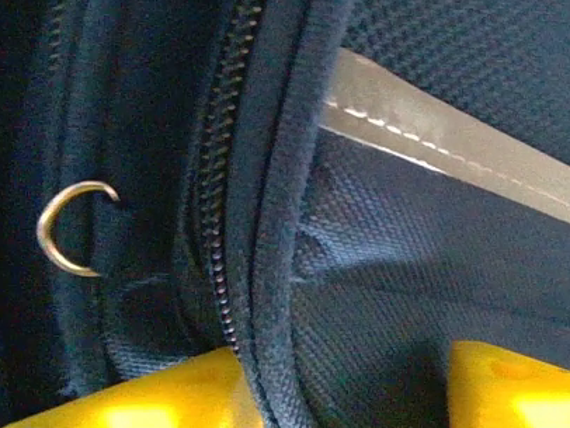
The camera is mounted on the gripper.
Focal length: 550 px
How far do I need to slide sideways to line up with the zipper teeth seen at x=222, y=108?
Left: 19mm.

